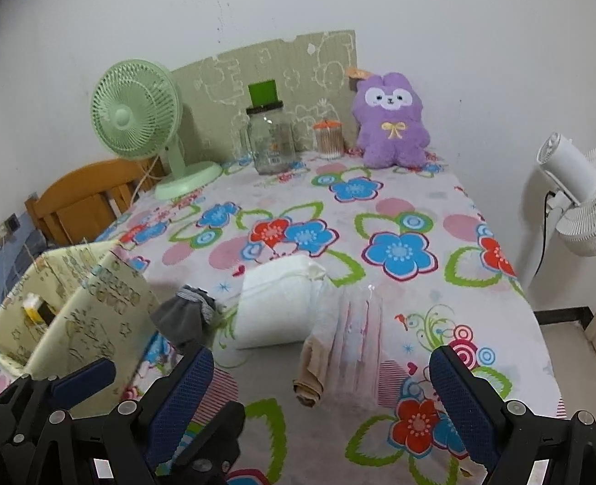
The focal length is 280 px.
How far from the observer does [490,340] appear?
0.17 m

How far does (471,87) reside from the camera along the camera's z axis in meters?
0.47

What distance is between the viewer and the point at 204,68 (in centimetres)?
56.0

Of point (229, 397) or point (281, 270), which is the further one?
point (281, 270)

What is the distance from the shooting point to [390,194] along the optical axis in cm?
39.4

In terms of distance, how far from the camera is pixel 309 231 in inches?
13.68

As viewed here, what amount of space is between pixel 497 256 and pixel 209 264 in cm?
33.2

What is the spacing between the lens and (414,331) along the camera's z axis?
7.95 inches

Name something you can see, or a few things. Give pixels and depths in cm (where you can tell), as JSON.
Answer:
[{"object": "folded white cloth", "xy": [277, 309], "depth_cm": 21.7}, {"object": "purple plush bunny", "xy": [389, 119], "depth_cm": 45.4}, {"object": "grey drawstring pouch", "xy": [186, 318], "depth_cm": 21.9}, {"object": "white floor fan", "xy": [593, 195]}, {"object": "yellow patterned fabric box", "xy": [95, 295], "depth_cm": 18.1}]

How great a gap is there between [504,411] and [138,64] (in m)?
0.60

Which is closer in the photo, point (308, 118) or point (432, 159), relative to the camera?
point (432, 159)

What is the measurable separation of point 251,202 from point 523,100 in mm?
657

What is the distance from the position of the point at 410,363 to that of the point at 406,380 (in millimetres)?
14

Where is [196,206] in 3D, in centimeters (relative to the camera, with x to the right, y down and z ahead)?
(-18.5, -6.7, 48.9)

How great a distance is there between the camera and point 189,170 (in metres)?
0.63

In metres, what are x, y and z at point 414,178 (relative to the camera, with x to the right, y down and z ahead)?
(0.191, -0.110, 0.432)

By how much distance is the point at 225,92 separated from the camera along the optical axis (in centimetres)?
59.3

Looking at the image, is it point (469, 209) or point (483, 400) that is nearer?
point (483, 400)
